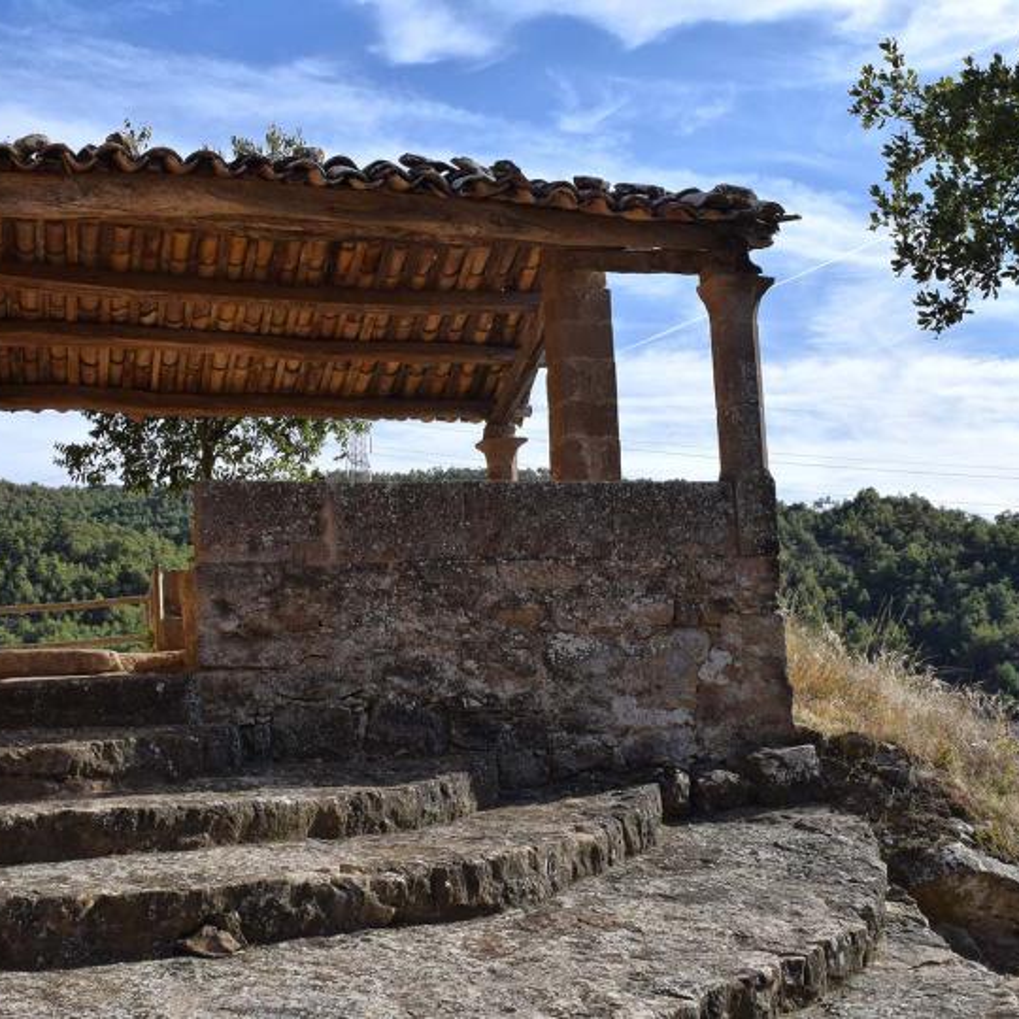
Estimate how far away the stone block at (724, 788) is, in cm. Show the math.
Edges: (691, 792), (749, 792)
Physical span ≈ 25.4 cm
Span in the image = 749 - 691 = 58 px
Focal length ≈ 1330 px
Distance = focal length · physical span / span in the image = 1330 · 25.4 / 58 = 582.4 cm
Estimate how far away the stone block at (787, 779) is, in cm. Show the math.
Edges: (739, 774), (822, 774)
Physical span ≈ 37.0 cm
Span in the image = 822 - 739 = 83 px
Distance = focal length · physical span / span in the image = 1330 · 37.0 / 83 = 592.9 cm
